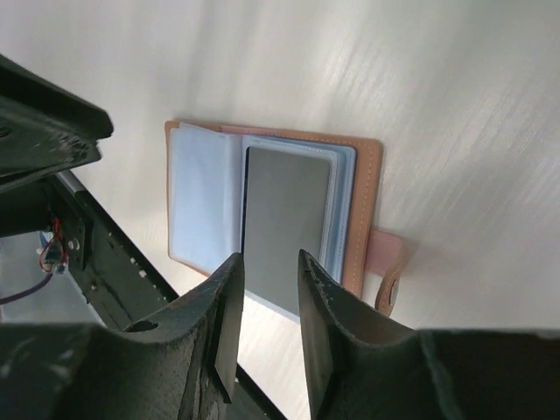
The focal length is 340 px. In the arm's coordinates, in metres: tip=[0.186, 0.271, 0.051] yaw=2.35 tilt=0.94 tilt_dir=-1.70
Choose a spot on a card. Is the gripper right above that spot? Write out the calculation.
Card: at (284, 220)
Going straight down, the gripper lands at: (313, 243)
Offset right in the image: about -0.019 m
Offset up in the image: about 0.010 m
Image right, in the arm's axes = (cos(yaw), sin(yaw)) = (cos(2.35), sin(2.35)) = (-0.703, 0.711)
Image up, in the arm's axes = (-sin(yaw), cos(yaw)) = (-0.711, -0.703)
Move = offset right * image right + offset up * image up = -0.019 * (-0.703, 0.711) + 0.010 * (-0.711, -0.703) = (0.006, -0.021) m
Goal = tip + move = (0.186, 0.271) + (0.006, -0.021) = (0.192, 0.250) m
Length of the move = sqrt(0.006^2 + (-0.021)^2) = 0.022 m
Lined up (within 0.02 m)? 0.022 >= 0.02, so no
